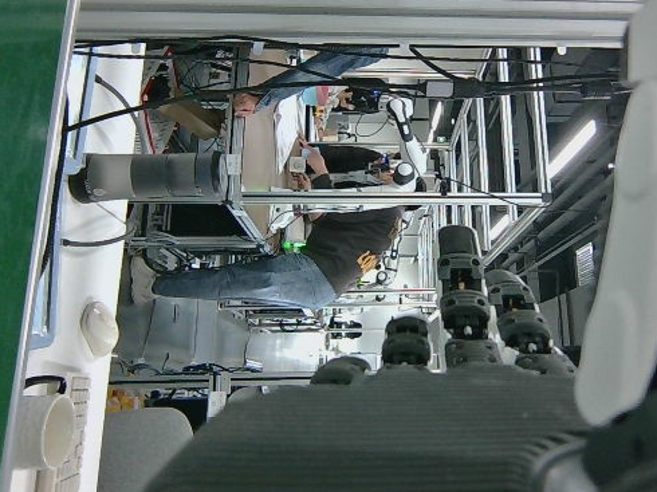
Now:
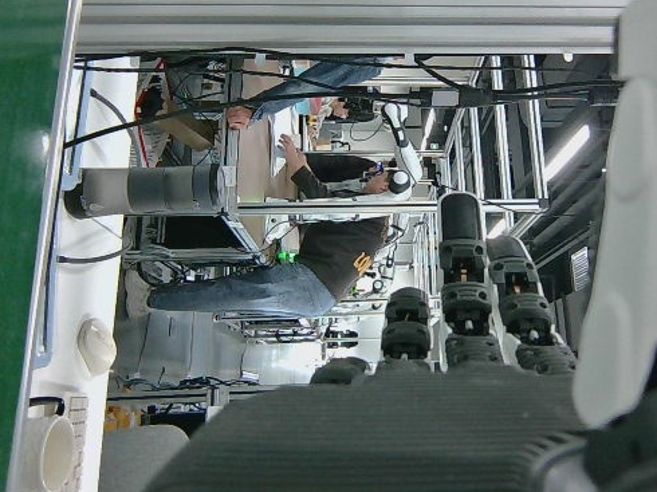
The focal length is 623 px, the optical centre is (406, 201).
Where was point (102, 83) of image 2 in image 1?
[108, 70]
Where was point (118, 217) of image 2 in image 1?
[122, 203]
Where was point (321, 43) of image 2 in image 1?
[322, 33]
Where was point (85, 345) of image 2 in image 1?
[87, 327]
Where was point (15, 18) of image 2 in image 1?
[16, 3]
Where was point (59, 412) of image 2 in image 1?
[61, 390]
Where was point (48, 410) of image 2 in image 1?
[50, 389]
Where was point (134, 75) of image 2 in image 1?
[139, 62]
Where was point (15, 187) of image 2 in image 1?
[14, 165]
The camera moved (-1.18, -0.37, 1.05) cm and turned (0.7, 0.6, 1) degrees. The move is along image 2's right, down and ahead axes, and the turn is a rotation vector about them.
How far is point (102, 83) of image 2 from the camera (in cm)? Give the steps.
Same point in image 1: (108, 70)
Lens distortion: small
Corrected for the turn = (108, 70) rotated by (-0.7, -0.6, -1) degrees = (98, 83)
Disparity in x = 98 − 102 = -4 px, too small to triangulate
Estimated depth ≈ 95.7 cm
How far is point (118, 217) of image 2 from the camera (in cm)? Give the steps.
Same point in image 1: (122, 203)
Lens distortion: small
Corrected for the turn = (122, 203) rotated by (-0.7, -0.6, -1) degrees = (114, 216)
Disparity in x = 114 − 118 = -4 px, too small to triangulate
Estimated depth ≈ 108.7 cm
